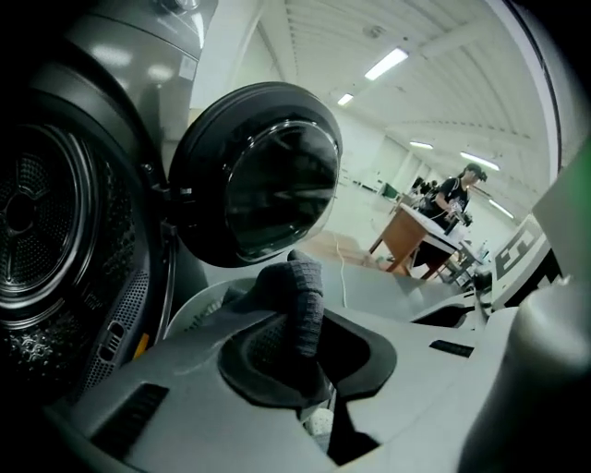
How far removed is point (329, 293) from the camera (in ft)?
2.287

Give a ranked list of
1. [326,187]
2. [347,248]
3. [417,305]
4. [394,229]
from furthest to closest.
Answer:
[347,248], [394,229], [417,305], [326,187]

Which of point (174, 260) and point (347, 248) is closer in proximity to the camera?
point (174, 260)

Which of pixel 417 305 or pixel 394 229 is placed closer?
pixel 417 305

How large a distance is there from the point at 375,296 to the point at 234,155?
3.130 ft

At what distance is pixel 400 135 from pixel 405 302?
613.6 cm

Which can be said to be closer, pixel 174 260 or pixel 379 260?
pixel 174 260

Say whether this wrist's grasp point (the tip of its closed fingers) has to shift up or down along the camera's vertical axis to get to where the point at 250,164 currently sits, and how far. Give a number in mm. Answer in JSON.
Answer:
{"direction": "up", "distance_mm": 164}

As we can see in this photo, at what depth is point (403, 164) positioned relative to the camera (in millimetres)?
4807

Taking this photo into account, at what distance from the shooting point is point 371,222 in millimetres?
2671

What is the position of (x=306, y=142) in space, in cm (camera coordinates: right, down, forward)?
(1.4, -18.4, 24.5)

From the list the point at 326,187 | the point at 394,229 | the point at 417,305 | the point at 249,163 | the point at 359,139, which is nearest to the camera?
the point at 249,163

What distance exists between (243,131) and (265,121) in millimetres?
39

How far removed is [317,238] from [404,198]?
128.59 inches

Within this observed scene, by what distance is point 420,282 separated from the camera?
1016 mm

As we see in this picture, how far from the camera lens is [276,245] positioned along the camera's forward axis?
36.6 centimetres

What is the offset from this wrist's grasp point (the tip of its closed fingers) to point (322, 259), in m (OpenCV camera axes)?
(0.147, 0.098, 0.790)

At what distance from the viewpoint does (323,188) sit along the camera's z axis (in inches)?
15.46

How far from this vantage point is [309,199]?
1.270 ft

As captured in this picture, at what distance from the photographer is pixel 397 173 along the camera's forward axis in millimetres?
5054

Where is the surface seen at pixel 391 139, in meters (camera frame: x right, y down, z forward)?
(3.803, -3.950, 4.417)

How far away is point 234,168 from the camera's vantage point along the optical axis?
178 millimetres

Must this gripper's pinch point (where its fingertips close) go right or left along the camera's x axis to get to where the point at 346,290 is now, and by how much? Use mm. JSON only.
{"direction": "right", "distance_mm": 264}

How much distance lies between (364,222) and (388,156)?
455.6cm

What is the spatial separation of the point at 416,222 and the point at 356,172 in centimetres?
526.0

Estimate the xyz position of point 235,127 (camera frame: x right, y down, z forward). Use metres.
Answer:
(-0.088, -0.151, 0.153)

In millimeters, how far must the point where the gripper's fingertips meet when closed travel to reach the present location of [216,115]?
243
